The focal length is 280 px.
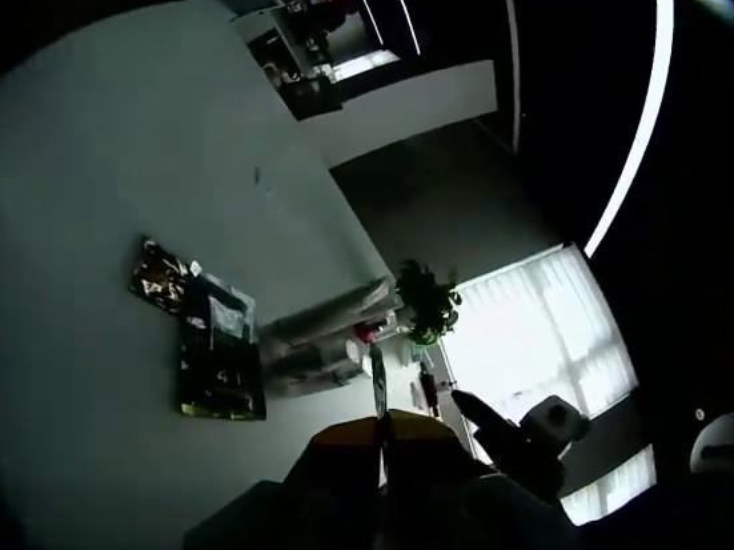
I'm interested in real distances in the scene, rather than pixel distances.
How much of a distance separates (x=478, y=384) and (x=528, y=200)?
2126mm

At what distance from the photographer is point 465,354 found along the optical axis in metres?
2.43

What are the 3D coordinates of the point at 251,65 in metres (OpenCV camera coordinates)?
(-0.363, -0.646, 0.634)

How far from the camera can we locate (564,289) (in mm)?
2319

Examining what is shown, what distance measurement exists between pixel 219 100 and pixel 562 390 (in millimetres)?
2912

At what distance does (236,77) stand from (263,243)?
1.527 ft

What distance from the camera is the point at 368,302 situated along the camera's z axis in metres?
0.31

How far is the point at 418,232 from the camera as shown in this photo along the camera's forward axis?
3062 millimetres

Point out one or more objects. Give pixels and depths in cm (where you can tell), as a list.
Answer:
- white desk (93, 164)
- bright window (540, 324)
- plant (426, 300): 114.7 cm

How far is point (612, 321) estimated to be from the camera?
77.38 inches

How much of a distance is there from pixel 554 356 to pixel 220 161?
109.28 inches

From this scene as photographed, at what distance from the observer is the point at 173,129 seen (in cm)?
27.8

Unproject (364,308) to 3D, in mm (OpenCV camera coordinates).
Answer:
(-3, 38, 317)

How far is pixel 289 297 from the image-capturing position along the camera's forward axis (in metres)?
0.46

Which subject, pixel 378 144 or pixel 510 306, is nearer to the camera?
pixel 510 306

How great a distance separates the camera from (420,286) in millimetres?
1174

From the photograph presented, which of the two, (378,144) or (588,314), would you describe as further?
(378,144)

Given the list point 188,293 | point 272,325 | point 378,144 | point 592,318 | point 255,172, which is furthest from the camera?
point 378,144
